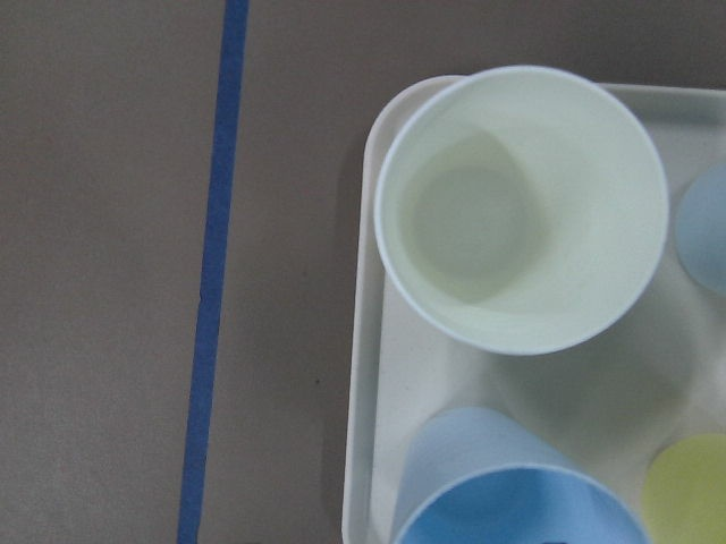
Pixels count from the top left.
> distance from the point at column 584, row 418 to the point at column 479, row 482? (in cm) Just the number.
5.3
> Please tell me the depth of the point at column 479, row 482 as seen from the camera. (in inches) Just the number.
9.0
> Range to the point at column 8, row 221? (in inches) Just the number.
9.0
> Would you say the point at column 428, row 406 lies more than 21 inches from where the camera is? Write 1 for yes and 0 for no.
0
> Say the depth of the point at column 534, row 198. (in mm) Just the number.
213
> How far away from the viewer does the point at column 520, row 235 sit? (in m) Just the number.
0.219
